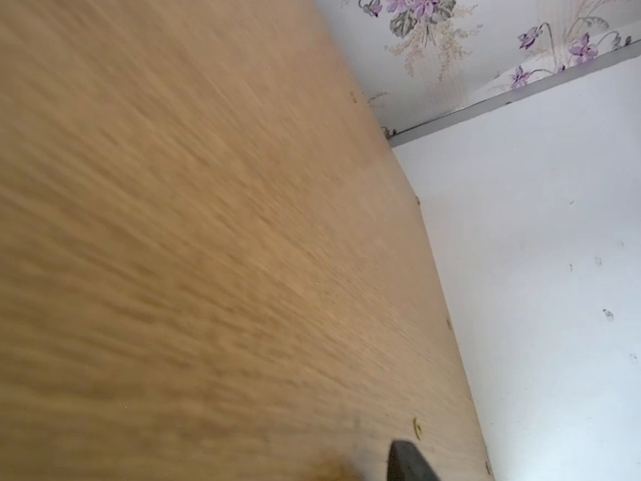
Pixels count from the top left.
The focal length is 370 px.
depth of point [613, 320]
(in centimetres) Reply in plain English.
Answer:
In camera coordinates, point [613, 320] has a depth of 27.0 centimetres.
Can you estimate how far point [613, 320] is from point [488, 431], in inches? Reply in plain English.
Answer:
The segment joining point [488, 431] and point [613, 320] has a length of 4.4 inches.
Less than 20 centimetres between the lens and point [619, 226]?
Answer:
no
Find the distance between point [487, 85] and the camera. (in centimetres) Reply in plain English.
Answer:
In this image, the depth of point [487, 85] is roughly 42.2 centimetres.
